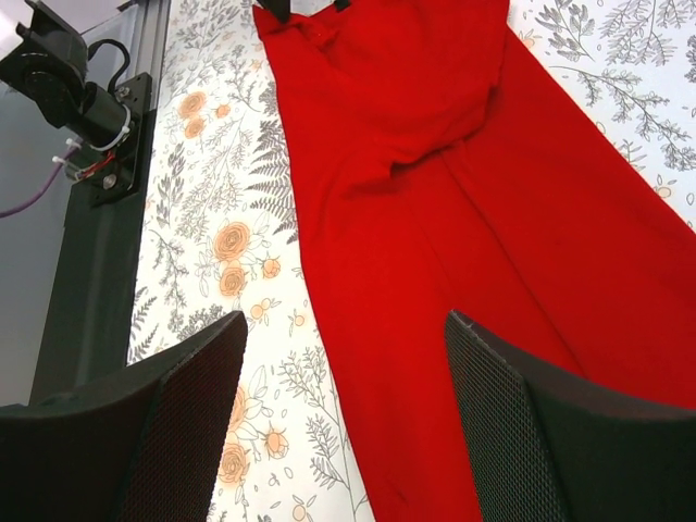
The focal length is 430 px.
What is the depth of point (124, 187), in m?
0.485
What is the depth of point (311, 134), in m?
0.391
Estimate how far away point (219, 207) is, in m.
0.418
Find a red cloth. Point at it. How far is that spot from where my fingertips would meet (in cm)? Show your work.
Where the fingertips would meet: at (344, 321), depth ≈ 14.9 cm
Red cloth: at (458, 185), depth ≈ 32.1 cm
Ahead = object depth − fingertip depth = 32.1 − 14.9 = 17.2 cm
Right of the fingertips ≈ 8.4 cm
Down from the fingertips ≈ -8.0 cm
Total distance = √(ahead² + right² + down²) = √(17.2² + 8.4² + (-8.0)²) = 20.7 cm
